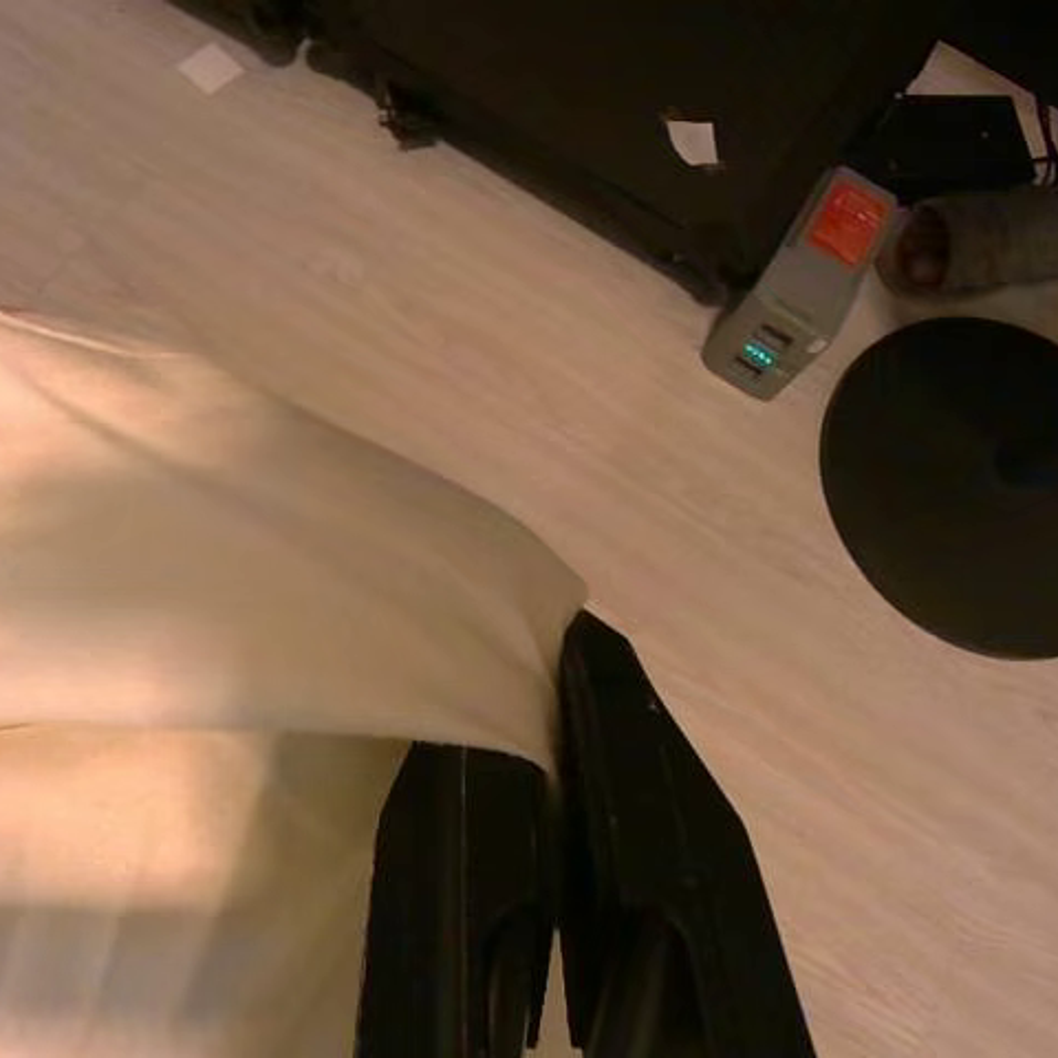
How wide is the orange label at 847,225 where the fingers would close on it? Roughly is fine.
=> About 5 centimeters
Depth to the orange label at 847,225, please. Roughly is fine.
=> About 71 centimeters
